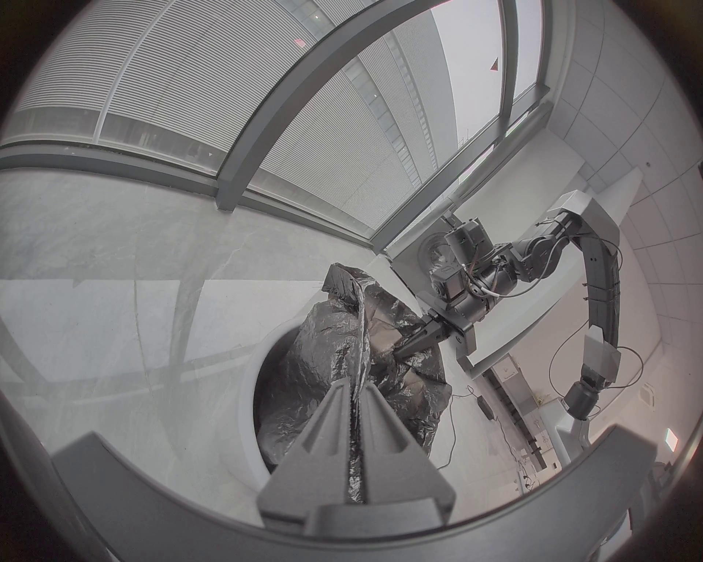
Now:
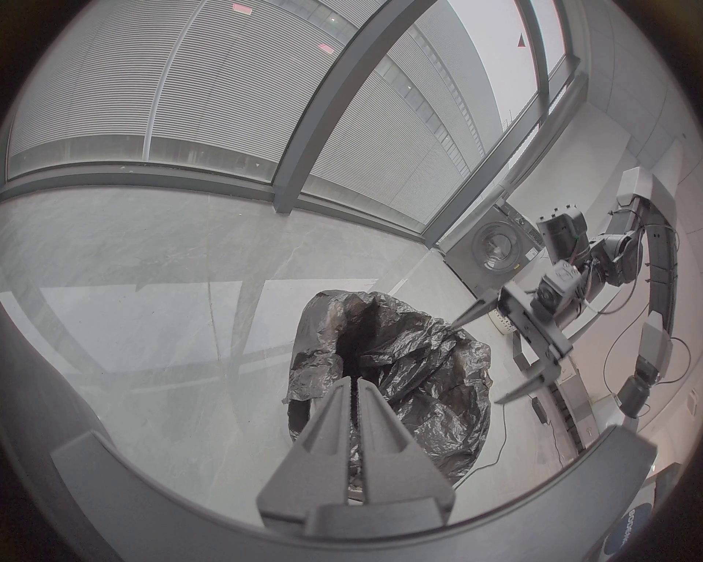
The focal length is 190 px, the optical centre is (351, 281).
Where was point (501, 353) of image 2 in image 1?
[446, 355]
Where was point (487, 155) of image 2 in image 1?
[440, 169]
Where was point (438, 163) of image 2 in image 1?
[392, 172]
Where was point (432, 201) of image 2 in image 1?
[383, 209]
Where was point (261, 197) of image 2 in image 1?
[203, 190]
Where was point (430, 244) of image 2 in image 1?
[378, 250]
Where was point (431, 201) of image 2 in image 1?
[381, 208]
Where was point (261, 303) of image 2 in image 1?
[193, 313]
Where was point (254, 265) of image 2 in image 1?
[187, 268]
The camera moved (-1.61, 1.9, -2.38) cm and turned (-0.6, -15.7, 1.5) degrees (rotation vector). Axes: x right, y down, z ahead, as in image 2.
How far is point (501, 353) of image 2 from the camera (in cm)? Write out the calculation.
In image 1: (446, 355)
Lens distortion: too large to triangulate
Depth ≈ 108.8 cm
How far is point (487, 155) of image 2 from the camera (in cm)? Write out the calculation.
In image 1: (440, 169)
Lens distortion: too large to triangulate
Depth ≈ 124.1 cm
